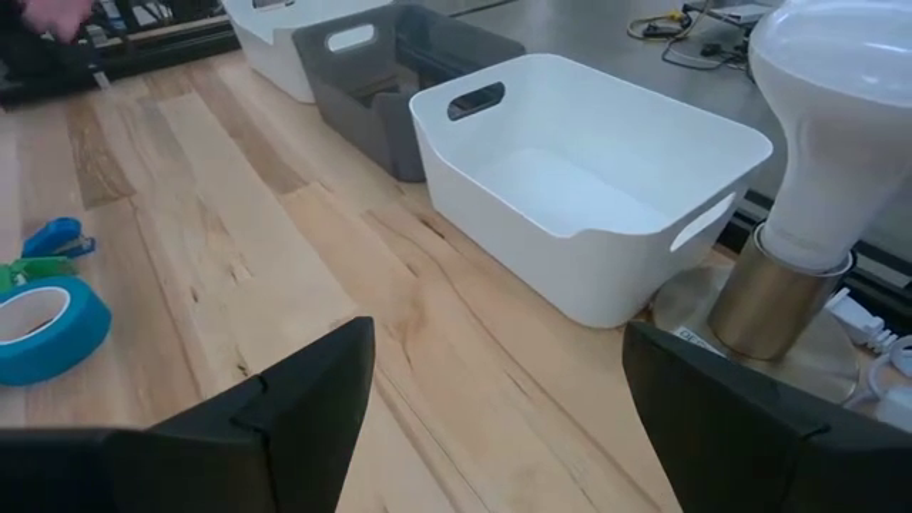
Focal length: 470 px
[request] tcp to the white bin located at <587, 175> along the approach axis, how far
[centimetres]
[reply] roughly 28.3 cm
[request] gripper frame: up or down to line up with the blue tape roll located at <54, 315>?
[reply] down
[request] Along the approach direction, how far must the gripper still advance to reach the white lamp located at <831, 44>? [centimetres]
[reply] roughly 6.2 cm
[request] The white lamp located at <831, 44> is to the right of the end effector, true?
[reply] yes
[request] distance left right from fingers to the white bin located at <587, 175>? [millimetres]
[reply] right: 95 mm
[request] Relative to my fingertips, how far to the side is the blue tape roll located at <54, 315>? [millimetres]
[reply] left: 250 mm
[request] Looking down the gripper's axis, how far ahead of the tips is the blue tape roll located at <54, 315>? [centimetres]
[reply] roughly 14.8 cm
